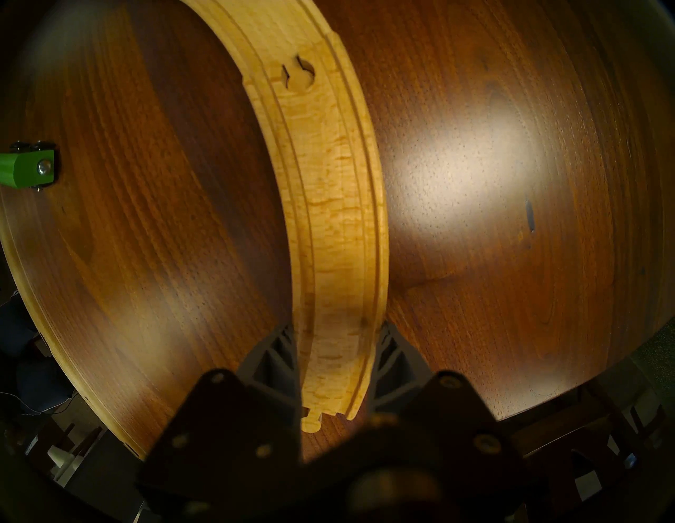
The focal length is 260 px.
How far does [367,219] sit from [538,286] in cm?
10.0

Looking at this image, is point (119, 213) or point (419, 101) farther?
point (119, 213)

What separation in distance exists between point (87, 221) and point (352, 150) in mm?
171

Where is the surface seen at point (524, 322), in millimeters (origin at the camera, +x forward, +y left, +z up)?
(130, -106, -35)

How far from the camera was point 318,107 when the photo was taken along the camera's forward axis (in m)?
0.093

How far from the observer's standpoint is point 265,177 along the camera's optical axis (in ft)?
0.394

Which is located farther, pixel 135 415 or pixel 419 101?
pixel 135 415

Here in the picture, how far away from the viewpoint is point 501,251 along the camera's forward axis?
119 millimetres

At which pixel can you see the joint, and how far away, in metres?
[299, 75], 0.090 metres

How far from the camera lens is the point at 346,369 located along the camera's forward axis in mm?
124

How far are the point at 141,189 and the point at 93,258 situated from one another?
0.069m

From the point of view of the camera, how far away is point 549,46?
0.085 metres

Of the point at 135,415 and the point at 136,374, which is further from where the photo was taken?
the point at 135,415

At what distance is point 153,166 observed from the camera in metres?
0.124

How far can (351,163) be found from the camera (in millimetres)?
98

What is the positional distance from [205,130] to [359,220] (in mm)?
86

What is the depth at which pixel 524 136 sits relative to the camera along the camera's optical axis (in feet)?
0.332

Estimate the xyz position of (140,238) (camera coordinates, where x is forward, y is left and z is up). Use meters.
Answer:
(0.138, 0.112, 0.012)
